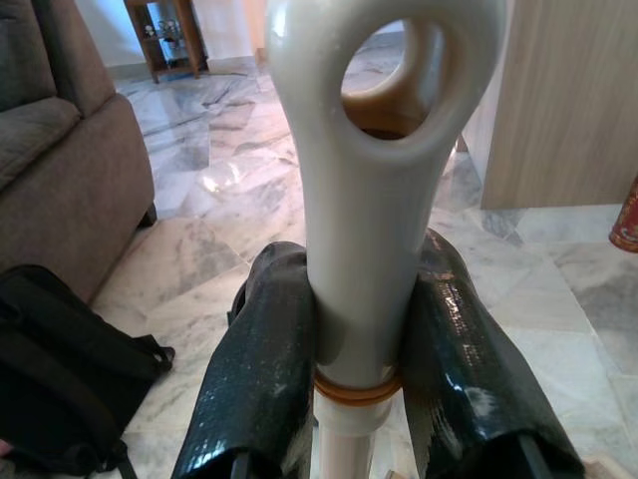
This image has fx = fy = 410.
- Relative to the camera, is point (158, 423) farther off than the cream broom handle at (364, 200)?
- yes
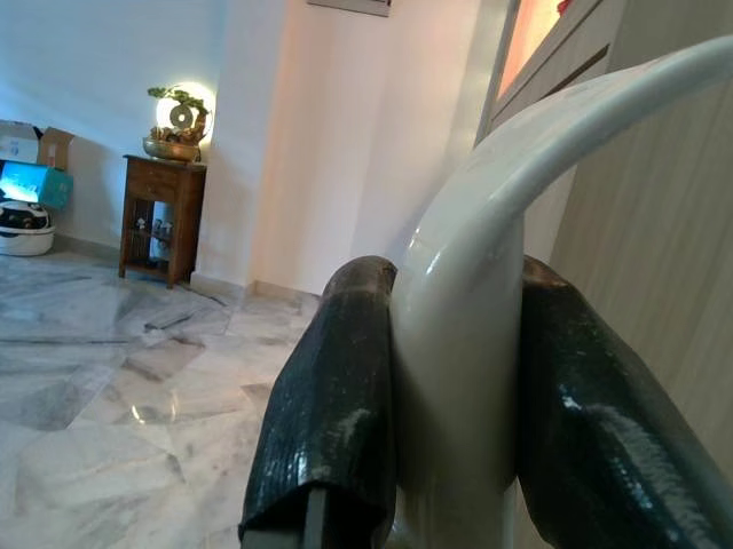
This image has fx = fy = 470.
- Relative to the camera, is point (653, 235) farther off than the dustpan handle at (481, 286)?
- yes
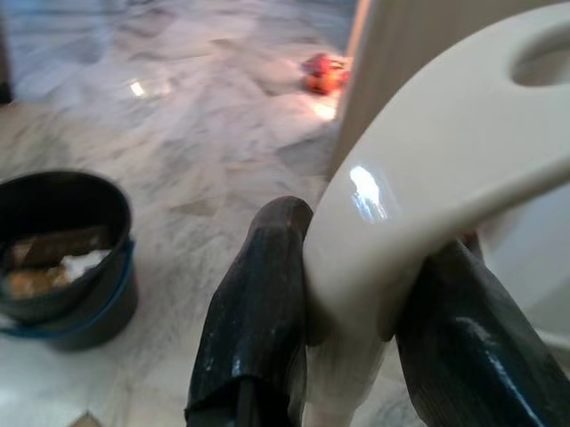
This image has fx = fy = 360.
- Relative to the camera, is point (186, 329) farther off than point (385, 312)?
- yes
